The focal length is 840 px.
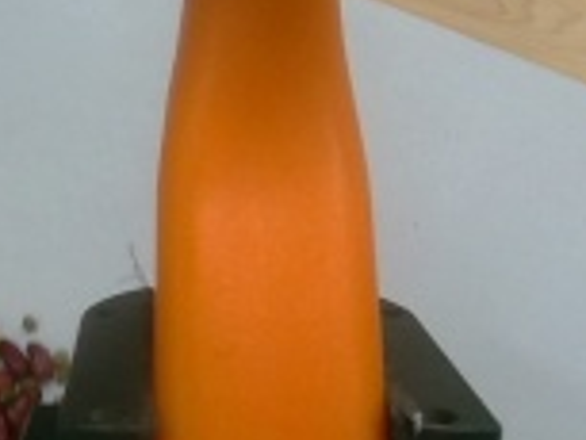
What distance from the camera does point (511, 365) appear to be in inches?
9.77

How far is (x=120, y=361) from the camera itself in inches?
3.41

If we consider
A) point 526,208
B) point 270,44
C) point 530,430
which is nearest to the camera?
point 270,44

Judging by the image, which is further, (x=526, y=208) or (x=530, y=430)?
(x=526, y=208)

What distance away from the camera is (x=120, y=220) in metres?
0.279

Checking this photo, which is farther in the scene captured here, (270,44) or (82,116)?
(82,116)

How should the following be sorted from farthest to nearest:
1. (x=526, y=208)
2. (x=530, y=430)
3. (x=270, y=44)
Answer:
(x=526, y=208) > (x=530, y=430) > (x=270, y=44)

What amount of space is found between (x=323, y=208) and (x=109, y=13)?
0.292 m

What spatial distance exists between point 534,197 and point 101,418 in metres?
0.242

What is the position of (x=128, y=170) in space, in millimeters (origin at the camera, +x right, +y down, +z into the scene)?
(-59, -18, 295)

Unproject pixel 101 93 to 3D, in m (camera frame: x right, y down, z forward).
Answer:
(-0.075, -0.049, 0.324)

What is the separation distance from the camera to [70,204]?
28.3cm

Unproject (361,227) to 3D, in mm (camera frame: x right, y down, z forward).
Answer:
(7, 1, 93)

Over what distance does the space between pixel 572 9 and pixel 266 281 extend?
0.357 m

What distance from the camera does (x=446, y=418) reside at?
7.9cm

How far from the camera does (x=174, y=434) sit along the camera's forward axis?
3.09 inches

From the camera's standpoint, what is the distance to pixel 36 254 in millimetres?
267

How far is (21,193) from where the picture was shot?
0.286 meters

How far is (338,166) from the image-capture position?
9.4cm

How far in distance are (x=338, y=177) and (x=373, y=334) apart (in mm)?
18

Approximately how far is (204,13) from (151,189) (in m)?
0.194

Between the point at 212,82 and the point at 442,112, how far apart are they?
0.771 feet
